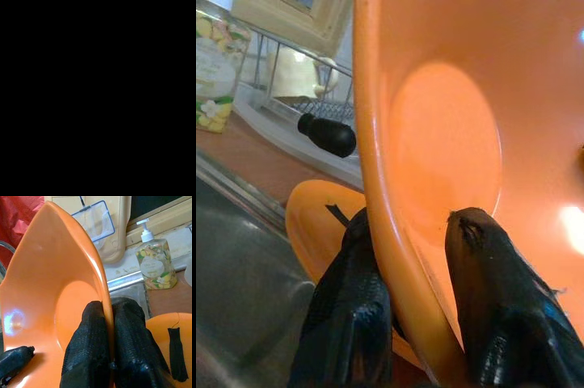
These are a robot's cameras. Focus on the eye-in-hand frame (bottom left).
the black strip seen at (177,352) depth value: 24.0 cm.
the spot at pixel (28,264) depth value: 20.1 cm.
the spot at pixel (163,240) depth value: 41.0 cm.
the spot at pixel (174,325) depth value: 28.2 cm.
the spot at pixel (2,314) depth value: 23.3 cm.
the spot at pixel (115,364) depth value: 6.4 cm.
